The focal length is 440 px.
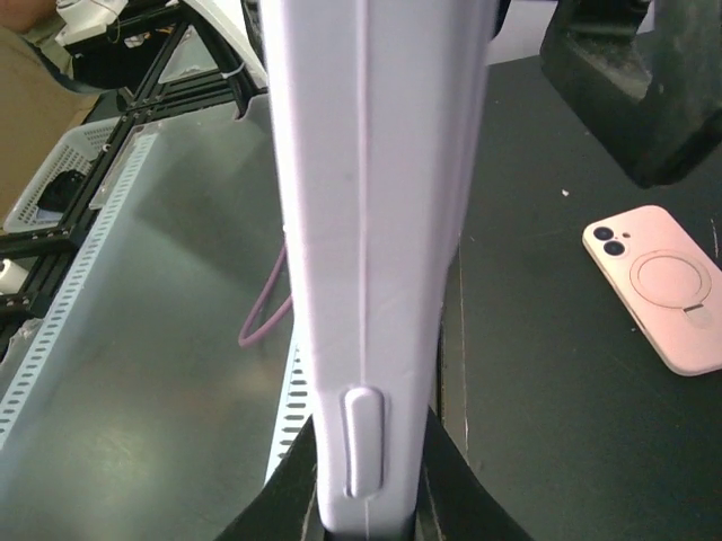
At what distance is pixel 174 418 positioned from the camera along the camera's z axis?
0.44 meters

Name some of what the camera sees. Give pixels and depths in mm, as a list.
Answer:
- pink handset (660, 289): 355 mm

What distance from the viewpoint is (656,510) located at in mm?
290

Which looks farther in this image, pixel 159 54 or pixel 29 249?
pixel 159 54

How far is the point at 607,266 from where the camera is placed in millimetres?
381

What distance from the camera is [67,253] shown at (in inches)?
25.87

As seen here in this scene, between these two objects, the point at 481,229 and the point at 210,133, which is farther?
the point at 210,133

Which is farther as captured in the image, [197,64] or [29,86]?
[29,86]

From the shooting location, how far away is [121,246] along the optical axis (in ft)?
2.06

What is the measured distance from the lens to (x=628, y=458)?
310 millimetres

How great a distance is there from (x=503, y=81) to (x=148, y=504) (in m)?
0.62

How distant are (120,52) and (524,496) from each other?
132.7cm

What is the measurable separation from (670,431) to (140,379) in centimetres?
49.3

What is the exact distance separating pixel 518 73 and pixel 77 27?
1125 mm

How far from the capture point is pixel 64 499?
1.408 feet

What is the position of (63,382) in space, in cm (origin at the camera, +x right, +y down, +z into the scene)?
(-34.6, 13.1, 51.6)

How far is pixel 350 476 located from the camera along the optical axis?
0.06m

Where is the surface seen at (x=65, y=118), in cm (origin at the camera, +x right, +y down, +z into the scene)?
(-187.9, -99.1, 282.3)
